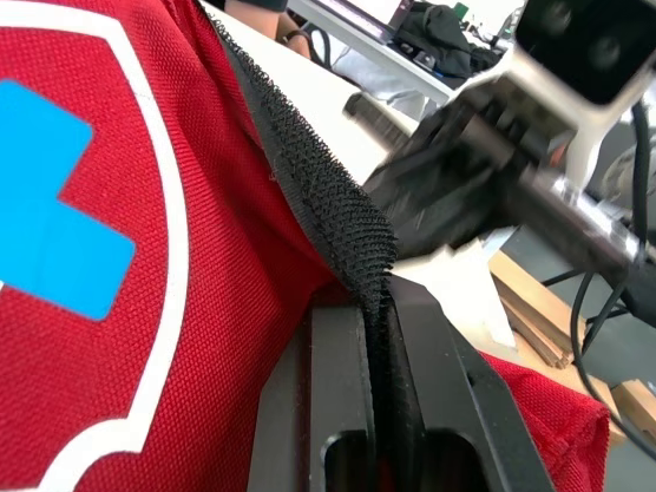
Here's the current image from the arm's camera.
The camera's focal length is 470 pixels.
Please tell me the depth of pixel (x=61, y=262) as seen from the camera.
Options: 70 mm | 152 mm | 32 mm
70 mm
What is the range offset of pixel (x=588, y=217) behind pixel (x=92, y=443)?
Options: 40 mm | 79 mm
79 mm
What is the direct line distance between pixel (x=0, y=76) and pixel (x=385, y=224)?
Options: 139 mm | 71 mm
71 mm
is pixel (x=385, y=224) nearer to camera compared to pixel (x=273, y=31)
Options: No | Yes
Yes
Along the viewing direction, how far away is pixel (x=238, y=425)?
Options: 84 mm | 140 mm
84 mm
